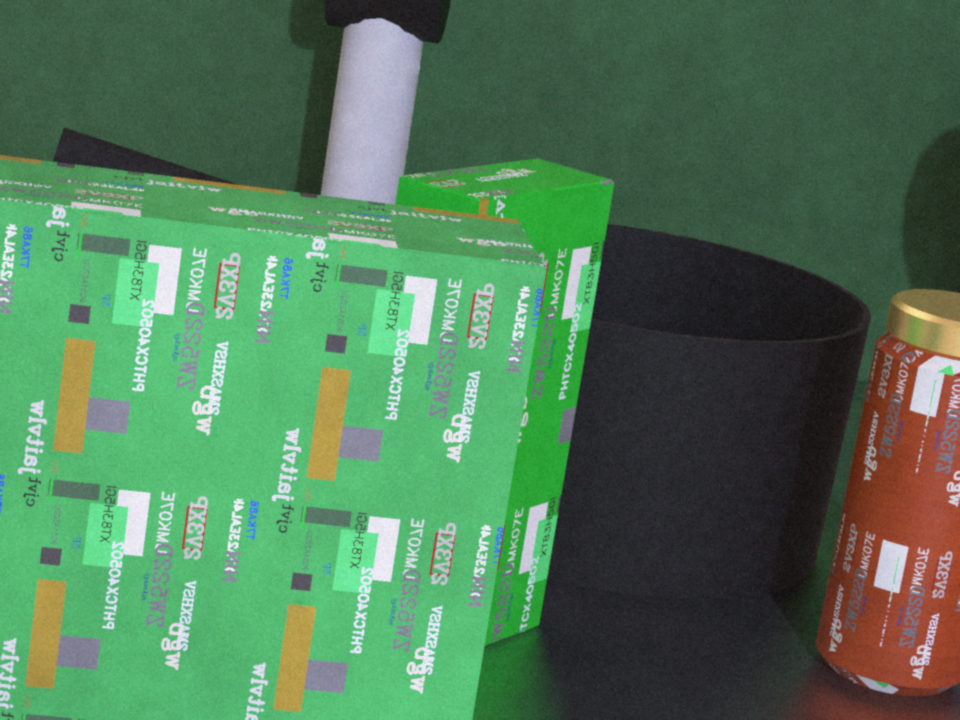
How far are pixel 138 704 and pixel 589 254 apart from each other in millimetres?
293

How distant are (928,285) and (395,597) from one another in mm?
768

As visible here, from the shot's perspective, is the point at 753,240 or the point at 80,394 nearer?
the point at 80,394

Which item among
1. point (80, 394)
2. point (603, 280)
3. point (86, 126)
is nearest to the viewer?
point (80, 394)

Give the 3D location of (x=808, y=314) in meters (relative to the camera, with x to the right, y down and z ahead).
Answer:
(0.153, -0.021, 1.252)

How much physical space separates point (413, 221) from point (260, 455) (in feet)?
0.290

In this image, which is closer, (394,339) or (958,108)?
(394,339)

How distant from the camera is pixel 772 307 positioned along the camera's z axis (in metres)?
1.270

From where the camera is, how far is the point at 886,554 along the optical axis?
1.051 m

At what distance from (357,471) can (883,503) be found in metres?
0.308

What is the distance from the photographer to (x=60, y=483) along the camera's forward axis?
0.800 metres

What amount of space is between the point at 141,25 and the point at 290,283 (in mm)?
674

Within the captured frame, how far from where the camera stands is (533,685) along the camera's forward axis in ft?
3.341

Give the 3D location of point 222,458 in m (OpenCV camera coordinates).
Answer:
(-0.077, 0.029, 0.804)

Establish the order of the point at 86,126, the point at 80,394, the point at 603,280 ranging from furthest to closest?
the point at 86,126 → the point at 603,280 → the point at 80,394

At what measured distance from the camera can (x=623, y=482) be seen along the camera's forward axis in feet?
3.669

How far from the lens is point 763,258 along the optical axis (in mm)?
1271

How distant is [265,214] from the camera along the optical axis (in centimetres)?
80.9

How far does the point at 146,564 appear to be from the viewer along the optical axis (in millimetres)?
810

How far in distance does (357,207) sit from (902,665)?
344 millimetres

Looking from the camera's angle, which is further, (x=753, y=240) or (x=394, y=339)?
(x=753, y=240)

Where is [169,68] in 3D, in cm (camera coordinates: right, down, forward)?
(-16.7, -15.7, 144.3)

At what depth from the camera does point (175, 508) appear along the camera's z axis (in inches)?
31.75
